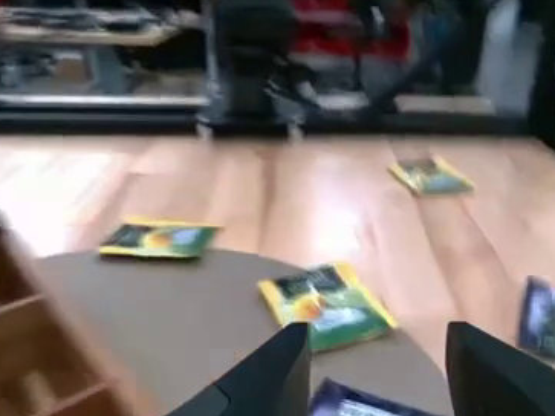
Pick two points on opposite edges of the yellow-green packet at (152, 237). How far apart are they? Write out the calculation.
Actual span ≈ 7.8 cm
Edge pixels: (111, 235), (210, 242)
Apparent span = √((210 − 111)² + (242 − 235)²) = 99 px
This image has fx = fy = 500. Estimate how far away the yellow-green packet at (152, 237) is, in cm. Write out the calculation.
Depth = focal length × actual span / apparent span = 500 × 7.8 / 99 = 39.4 cm
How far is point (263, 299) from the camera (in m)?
0.319
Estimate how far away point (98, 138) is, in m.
0.577
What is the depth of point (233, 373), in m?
0.079
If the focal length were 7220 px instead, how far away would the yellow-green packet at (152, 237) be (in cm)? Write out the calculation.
Depth = focal length × actual span / apparent span = 7220 × 7.8 / 99 = 568.8 cm
